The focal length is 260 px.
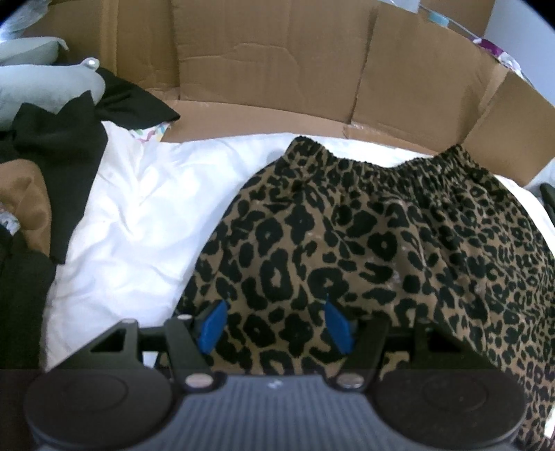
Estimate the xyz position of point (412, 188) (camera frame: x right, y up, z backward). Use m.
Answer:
(0.125, 0.049, -0.209)

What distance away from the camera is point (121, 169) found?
7.24 inches

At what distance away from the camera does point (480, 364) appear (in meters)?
0.049

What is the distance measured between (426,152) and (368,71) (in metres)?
0.147

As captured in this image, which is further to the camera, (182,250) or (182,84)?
(182,84)

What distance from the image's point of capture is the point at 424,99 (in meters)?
0.270

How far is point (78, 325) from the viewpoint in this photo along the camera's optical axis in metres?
0.130

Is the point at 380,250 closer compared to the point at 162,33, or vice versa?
the point at 380,250

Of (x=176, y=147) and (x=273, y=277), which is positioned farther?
(x=176, y=147)

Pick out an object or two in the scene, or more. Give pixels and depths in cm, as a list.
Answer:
- leopard-print skirt (364, 243): 18.5 cm
- white sheet (139, 221): 18.5 cm

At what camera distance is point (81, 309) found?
0.136 metres

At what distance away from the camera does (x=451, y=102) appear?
0.258 meters

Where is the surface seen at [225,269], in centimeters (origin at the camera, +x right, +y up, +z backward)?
(-3.2, -1.8, -16.2)

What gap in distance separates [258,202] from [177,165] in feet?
0.305

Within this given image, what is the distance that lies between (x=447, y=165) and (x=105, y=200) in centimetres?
34.6

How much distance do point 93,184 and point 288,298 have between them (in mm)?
175

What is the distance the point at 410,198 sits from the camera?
204mm

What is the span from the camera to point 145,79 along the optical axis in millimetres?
307
